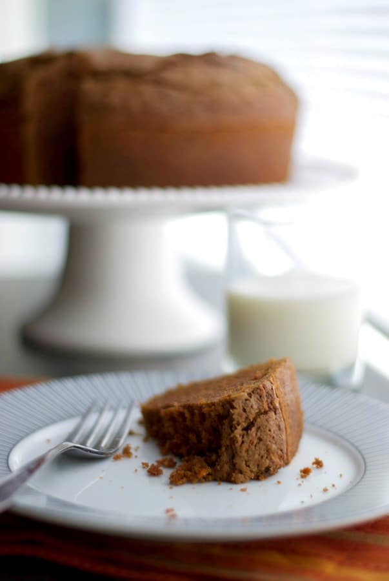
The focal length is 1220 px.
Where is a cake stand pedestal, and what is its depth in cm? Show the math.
Position in the image: (123, 294)
Edge pixels: (59, 286), (214, 314)
Size in pixels = sqrt((214 - 59)^2 + (314 - 286)^2) = 158 px
Actual size: about 10.9 cm
Distance from the camera = focal length * actual size / size in pixels = 1220 * 10.9 / 158 = 84.2 cm
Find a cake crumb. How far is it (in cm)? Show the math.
Position in the image: (191, 471)
Edge pixels: (169, 478), (209, 467)
Size in pixels = sqrt((209 - 169)^2 + (478 - 467)^2) = 41 px
Actual size: about 1.9 cm
Distance from the camera = focal length * actual size / size in pixels = 1220 * 1.9 / 41 = 56.5 cm
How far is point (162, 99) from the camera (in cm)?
79.5
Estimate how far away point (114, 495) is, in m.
0.546
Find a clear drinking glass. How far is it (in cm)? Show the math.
Position in the image: (295, 291)
Edge pixels: (271, 207), (320, 380)
Size in pixels = sqrt((320 - 271)^2 + (380 - 207)^2) = 180 px
Actual size: about 10.8 cm
Distance from the camera = focal length * actual size / size in pixels = 1220 * 10.8 / 180 = 73.2 cm
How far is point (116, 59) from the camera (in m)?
0.814
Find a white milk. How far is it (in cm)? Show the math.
Position in the image: (295, 321)
Edge pixels: (228, 317), (359, 325)
Size in pixels = sqrt((359 - 228)^2 + (325 - 317)^2) = 131 px
Actual size: about 7.9 cm
Distance from the camera = focal length * actual size / size in pixels = 1220 * 7.9 / 131 = 73.6 cm
